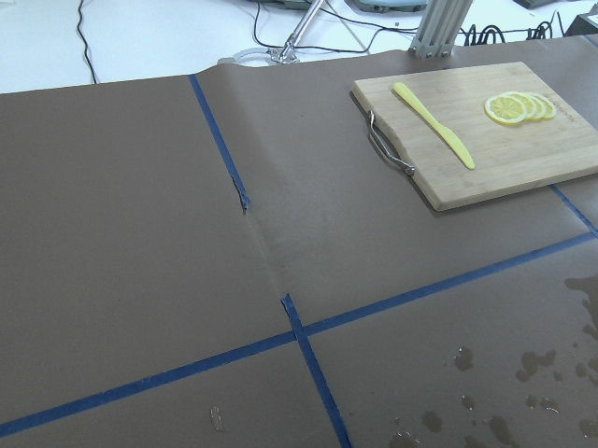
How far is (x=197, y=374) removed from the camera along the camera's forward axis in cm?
36.3

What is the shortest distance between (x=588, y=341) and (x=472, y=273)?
12.9 centimetres

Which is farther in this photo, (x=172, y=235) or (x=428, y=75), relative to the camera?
(x=428, y=75)

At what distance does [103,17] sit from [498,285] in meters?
0.837

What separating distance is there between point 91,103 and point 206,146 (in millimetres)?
158

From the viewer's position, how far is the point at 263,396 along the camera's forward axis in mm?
361

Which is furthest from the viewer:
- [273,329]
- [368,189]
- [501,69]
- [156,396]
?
[501,69]

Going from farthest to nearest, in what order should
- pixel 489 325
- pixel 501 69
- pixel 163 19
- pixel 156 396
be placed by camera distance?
pixel 163 19
pixel 501 69
pixel 489 325
pixel 156 396

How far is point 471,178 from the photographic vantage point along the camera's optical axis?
533 mm

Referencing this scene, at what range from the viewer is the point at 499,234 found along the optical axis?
20.00 inches

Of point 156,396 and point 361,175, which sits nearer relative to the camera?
point 156,396

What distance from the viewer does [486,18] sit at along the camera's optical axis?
106.7 centimetres

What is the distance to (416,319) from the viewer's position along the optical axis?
0.425 meters

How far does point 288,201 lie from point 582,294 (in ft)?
1.112

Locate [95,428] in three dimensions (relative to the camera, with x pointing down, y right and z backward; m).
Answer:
(0.154, -0.154, -0.328)

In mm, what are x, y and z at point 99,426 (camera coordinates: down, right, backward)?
(152, -152, -329)

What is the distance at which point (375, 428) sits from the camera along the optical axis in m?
0.358

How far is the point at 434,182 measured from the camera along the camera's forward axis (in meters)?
0.520

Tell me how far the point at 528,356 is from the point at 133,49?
2.552ft

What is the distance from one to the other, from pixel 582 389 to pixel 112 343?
429mm

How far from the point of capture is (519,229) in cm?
51.8

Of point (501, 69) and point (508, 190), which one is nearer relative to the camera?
point (508, 190)

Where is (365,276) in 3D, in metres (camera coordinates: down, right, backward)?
(0.052, 0.068, -0.445)
